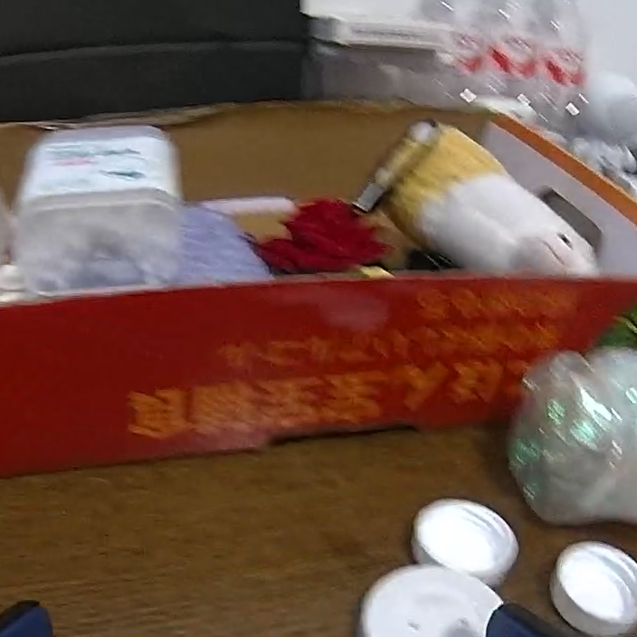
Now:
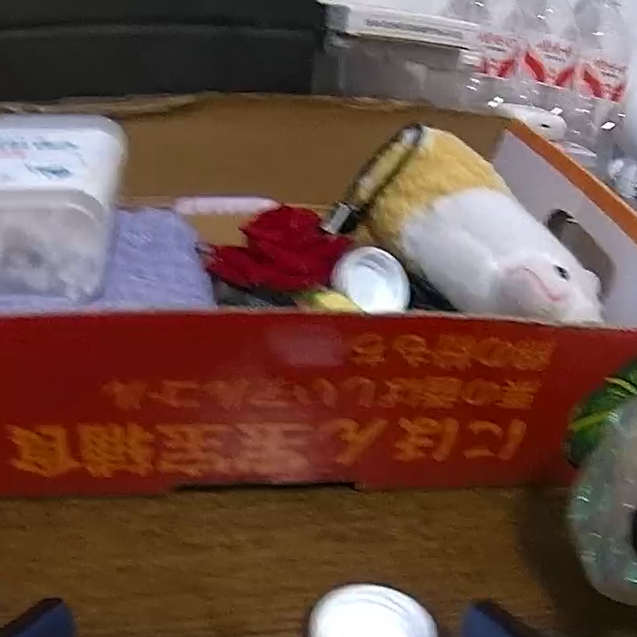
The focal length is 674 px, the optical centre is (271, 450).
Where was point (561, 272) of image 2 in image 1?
[564, 240]
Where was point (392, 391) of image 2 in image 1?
[449, 340]
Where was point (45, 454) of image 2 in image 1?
[160, 417]
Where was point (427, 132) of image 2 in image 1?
[438, 128]
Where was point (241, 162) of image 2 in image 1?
[257, 166]
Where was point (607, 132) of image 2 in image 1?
[571, 116]
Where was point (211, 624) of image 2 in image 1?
[328, 544]
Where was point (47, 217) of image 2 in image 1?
[126, 214]
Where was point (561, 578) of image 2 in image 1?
hidden
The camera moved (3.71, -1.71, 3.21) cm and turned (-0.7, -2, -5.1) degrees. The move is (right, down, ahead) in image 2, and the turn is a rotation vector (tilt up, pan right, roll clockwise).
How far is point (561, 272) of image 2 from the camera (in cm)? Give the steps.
Match in image 1: (564, 240)
Lens distortion: too large to triangulate
Depth by eye ≈ 22.2 cm
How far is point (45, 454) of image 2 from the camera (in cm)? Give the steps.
Match in image 1: (160, 417)
Lens distortion: too large to triangulate
Depth by eye ≈ 18.5 cm
